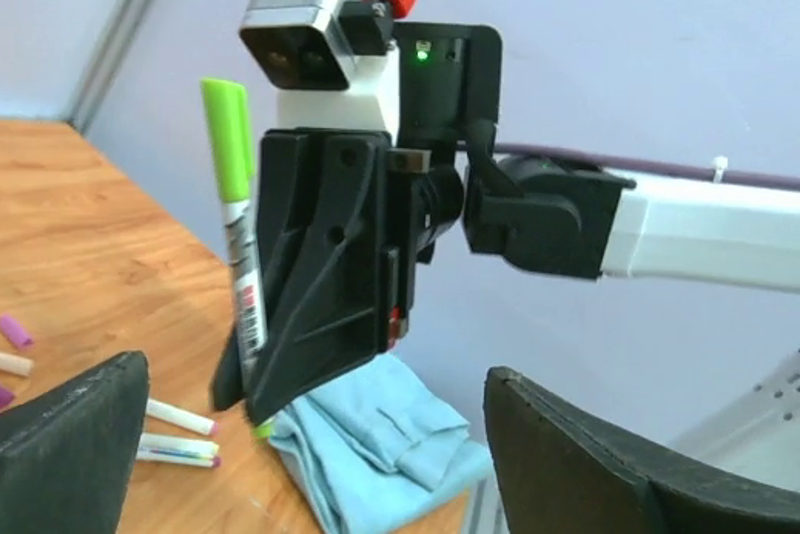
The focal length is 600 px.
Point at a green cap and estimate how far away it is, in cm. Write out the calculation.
Position in the image: (225, 99)
Opposite edges: (222, 81), (239, 200)
Span in pixels = √((239 − 222)² + (200 − 81)²) = 120 px
Real span ≈ 3.9 cm
Depth = focal length × real span / span in pixels = 600 × 3.9 / 120 = 19.5 cm
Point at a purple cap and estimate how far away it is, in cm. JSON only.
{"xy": [10, 327], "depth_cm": 46.2}
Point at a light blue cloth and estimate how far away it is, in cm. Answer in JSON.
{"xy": [373, 448], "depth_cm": 58.7}
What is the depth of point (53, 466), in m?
0.097
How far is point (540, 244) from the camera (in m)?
0.317
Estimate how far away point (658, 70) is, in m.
0.622
